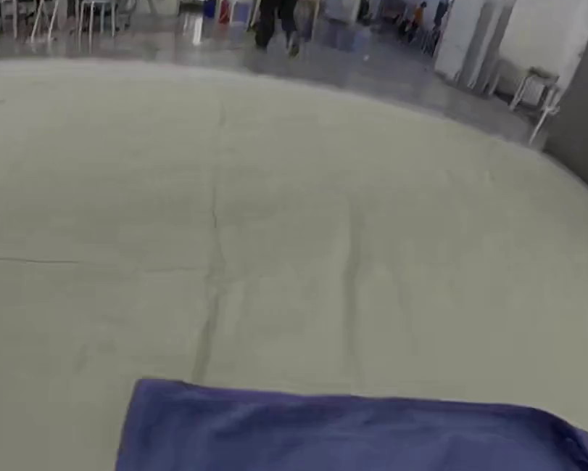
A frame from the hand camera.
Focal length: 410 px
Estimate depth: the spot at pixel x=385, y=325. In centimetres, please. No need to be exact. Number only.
37
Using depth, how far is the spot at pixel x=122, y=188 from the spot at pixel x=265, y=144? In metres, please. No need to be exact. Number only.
0.27
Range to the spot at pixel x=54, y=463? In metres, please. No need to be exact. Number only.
0.20
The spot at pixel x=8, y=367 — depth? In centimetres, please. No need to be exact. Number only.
24
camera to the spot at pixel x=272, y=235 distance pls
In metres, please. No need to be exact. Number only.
0.45
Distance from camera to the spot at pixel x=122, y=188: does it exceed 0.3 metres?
yes
